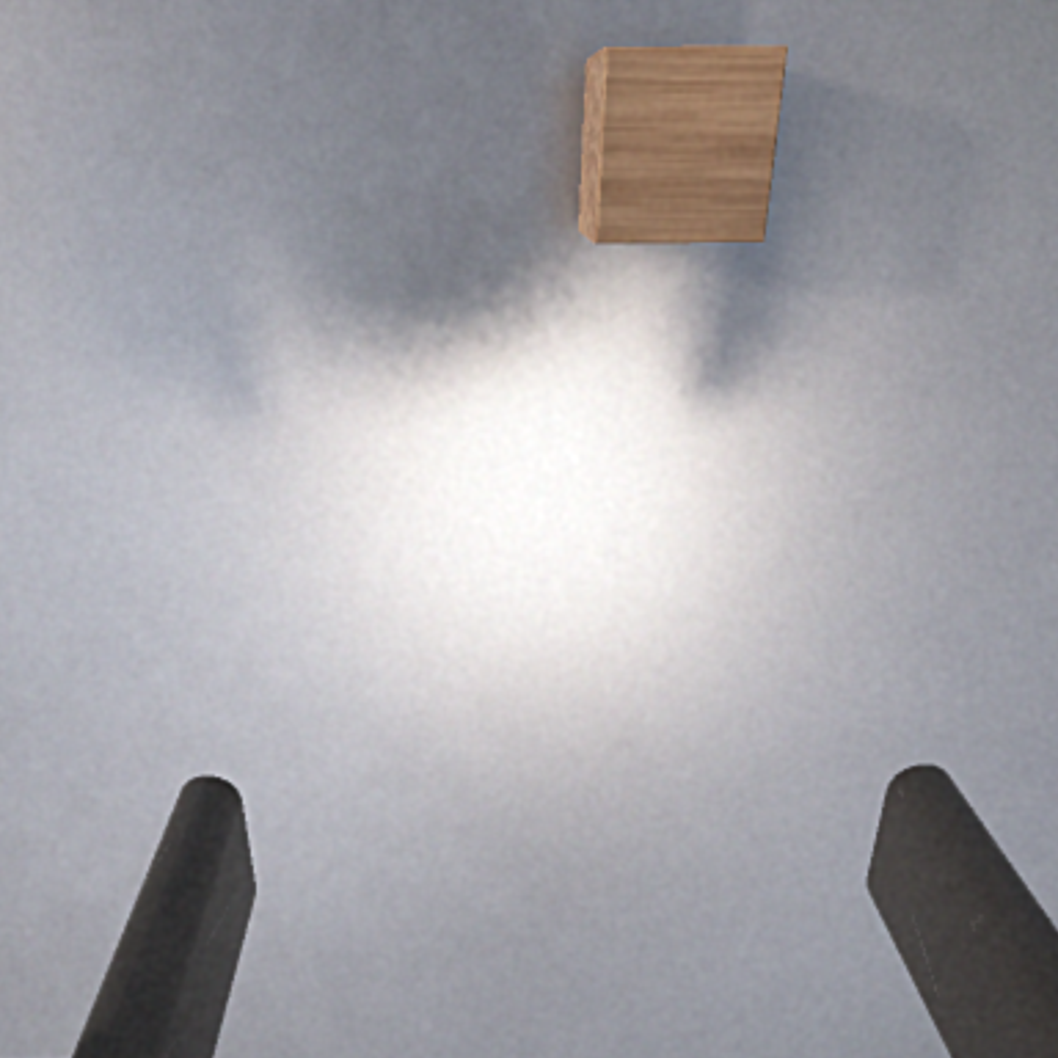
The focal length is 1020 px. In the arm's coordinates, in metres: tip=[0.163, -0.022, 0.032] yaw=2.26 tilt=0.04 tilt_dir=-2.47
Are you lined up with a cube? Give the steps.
Cube: at (679, 144)
Going straight down, the gripper lands at: (518, 528)
Gap right in the picture ≈ 0.025 m
Gap up in the picture ≈ 0.078 m
Picture right, in the arm's axes = (cos(yaw), sin(yaw)) = (cos(2.26), sin(2.26)) = (-0.636, 0.772)
Picture up, in the arm's axes = (-sin(yaw), cos(yaw)) = (-0.772, -0.636)
Move = gap right × picture right + gap up × picture up = 0.025 × (-0.636, 0.772) + 0.078 × (-0.772, -0.636) = (-0.076, -0.030) m
New position = tip + move = (0.163, -0.022) + (-0.076, -0.030) = (0.087, -0.052) m
Length of the move = √((-0.076)² + (-0.030)²) = 0.082 m
Lined up (within 0.02 m)? 0.082 ≥ 0.02, so no
